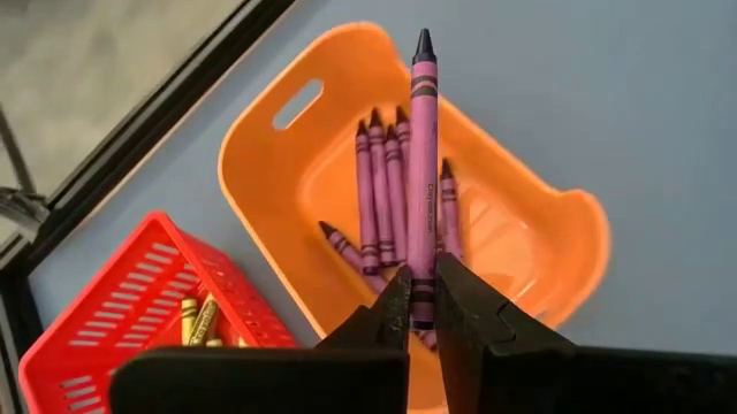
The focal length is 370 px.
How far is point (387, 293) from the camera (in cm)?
8.0
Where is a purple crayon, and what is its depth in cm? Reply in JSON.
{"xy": [382, 205], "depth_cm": 20.0}
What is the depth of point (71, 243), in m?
0.287
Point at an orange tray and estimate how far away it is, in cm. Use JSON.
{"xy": [536, 228], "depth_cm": 17.7}
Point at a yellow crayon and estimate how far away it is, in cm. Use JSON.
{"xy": [188, 303], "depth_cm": 22.4}
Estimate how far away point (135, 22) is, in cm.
170.9
